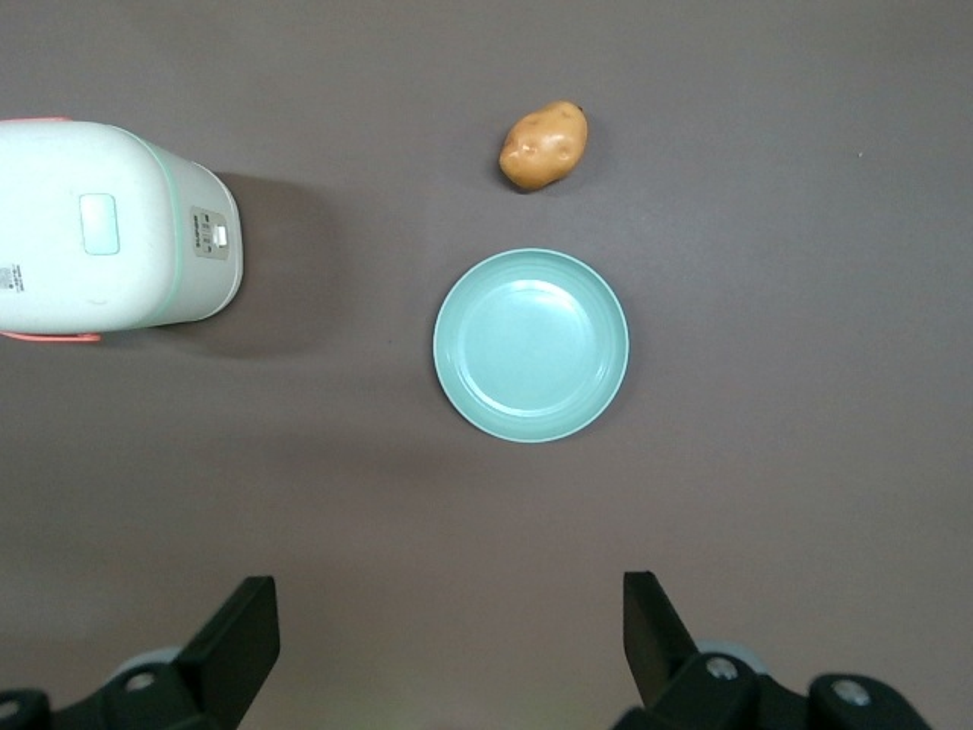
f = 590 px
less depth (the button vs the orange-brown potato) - the button
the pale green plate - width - 7.9in
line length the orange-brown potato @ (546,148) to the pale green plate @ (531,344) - 7.6in
